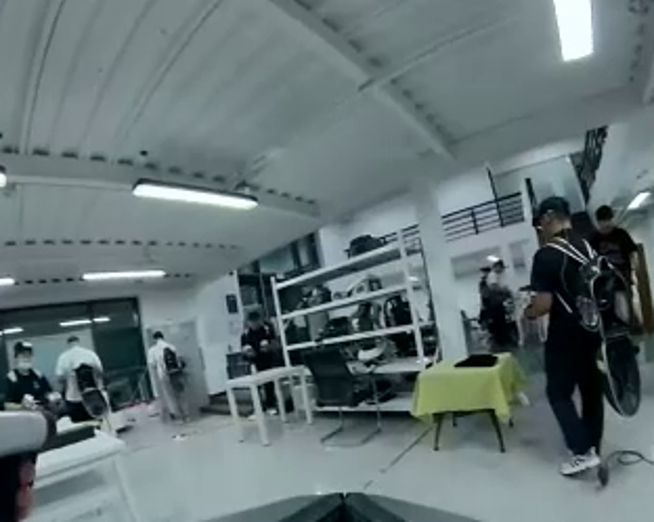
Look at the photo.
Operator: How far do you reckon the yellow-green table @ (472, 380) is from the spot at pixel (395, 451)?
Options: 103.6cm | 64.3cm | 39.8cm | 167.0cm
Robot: 103.6cm
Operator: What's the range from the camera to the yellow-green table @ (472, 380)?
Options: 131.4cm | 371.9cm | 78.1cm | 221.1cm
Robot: 221.1cm
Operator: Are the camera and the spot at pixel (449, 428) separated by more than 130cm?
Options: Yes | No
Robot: Yes
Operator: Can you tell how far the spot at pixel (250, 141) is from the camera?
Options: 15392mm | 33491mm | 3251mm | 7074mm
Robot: 3251mm
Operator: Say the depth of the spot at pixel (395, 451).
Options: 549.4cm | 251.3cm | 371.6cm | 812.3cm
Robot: 251.3cm
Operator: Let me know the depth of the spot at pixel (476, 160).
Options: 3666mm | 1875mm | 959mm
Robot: 3666mm
